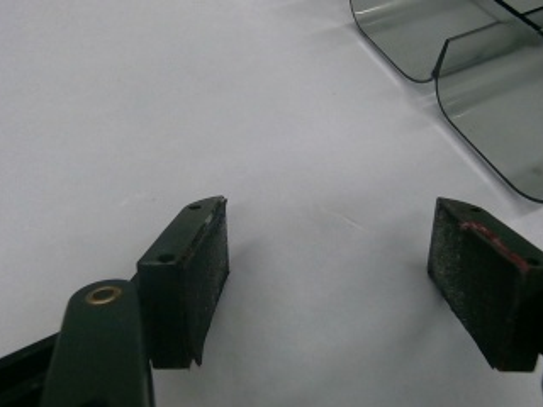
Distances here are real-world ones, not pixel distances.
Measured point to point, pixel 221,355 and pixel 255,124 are 81 mm apart.
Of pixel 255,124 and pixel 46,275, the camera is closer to pixel 46,275.
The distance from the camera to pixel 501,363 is 66 mm.
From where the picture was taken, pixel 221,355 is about 98 mm away.
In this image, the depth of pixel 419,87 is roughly 143 mm.
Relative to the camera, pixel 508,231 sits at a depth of 73 mm.
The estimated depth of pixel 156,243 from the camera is 71 mm.
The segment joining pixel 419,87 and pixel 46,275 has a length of 146 mm.
